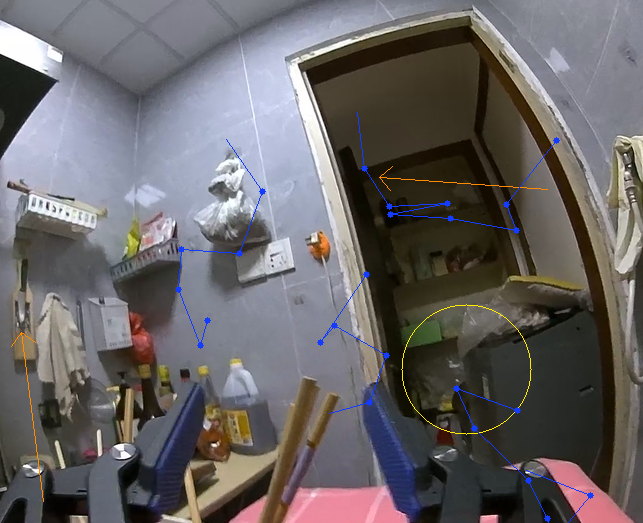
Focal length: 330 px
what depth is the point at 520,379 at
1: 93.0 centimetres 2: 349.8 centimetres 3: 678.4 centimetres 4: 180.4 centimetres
1
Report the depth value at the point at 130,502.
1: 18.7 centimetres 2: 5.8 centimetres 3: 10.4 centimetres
2
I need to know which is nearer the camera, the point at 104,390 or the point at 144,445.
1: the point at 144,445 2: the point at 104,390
1
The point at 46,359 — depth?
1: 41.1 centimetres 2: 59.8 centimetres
2
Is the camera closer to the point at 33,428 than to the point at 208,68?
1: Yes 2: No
1
